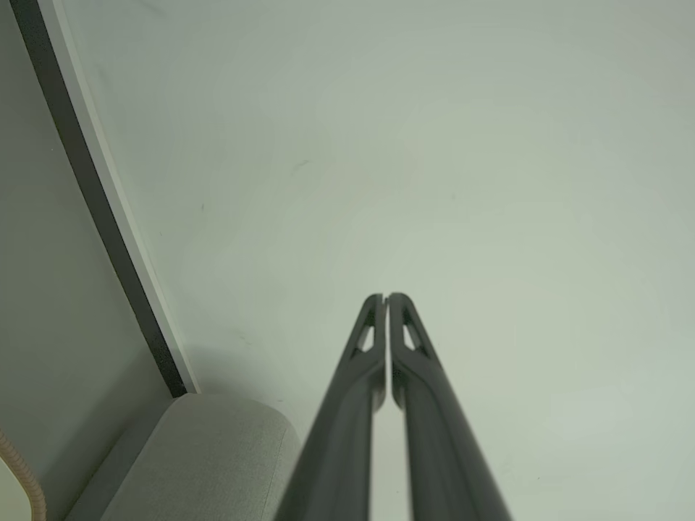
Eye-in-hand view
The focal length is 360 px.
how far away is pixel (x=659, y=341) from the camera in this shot It's about 25.2 inches away.
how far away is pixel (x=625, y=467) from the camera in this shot It's about 33.3 inches away.
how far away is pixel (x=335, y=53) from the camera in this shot It's about 19.5 inches away.
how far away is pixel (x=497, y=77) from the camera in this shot It's about 19.0 inches away.
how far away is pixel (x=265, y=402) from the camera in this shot It's about 33.9 inches away.
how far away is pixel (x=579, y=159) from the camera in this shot It's about 20.2 inches away.
